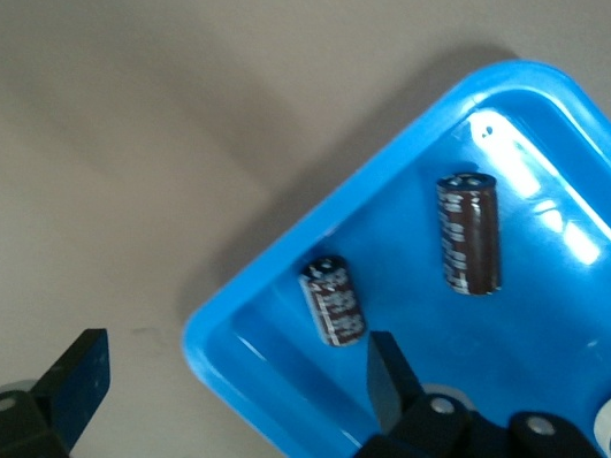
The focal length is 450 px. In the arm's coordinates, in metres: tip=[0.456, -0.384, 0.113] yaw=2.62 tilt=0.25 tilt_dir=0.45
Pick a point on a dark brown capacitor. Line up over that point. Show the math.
Dark brown capacitor: pixel (467, 198)
Spot straight below the gripper: (269, 252)
Error right in the image ~ 0.101 m
Error up in the image ~ 0.035 m
Image right, in the arm's axes = (cos(yaw), sin(yaw)) = (cos(2.62), sin(2.62)) = (-0.867, 0.498)
Image up, in the arm's axes = (-sin(yaw), cos(yaw)) = (-0.498, -0.867)
Move = error right * image right + error up * image up = 0.101 * (-0.867, 0.498) + 0.035 * (-0.498, -0.867) = (-0.105, 0.020) m
New position = tip + move = (0.456, -0.384) + (-0.105, 0.020) = (0.351, -0.364) m
Length of the move = sqrt((-0.105)**2 + 0.020**2) = 0.107 m
Lined up before moving (within 0.02 m)? 0.107 >= 0.02, so no
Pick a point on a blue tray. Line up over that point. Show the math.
Blue tray: pixel (542, 343)
Spot straight below the gripper: (269, 252)
Error right in the image ~ 0.164 m
Error up in the image ~ -0.067 m
Image right, in the arm's axes = (cos(yaw), sin(yaw)) = (cos(2.62), sin(2.62)) = (-0.867, 0.498)
Image up, in the arm's axes = (-sin(yaw), cos(yaw)) = (-0.498, -0.867)
Move = error right * image right + error up * image up = 0.164 * (-0.867, 0.498) + (-0.067) * (-0.498, -0.867) = (-0.109, 0.140) m
New position = tip + move = (0.456, -0.384) + (-0.109, 0.140) = (0.347, -0.244) m
Length of the move = sqrt((-0.109)**2 + 0.140**2) = 0.177 m
Lined up before moving (within 0.02 m)? 0.177 >= 0.02, so no
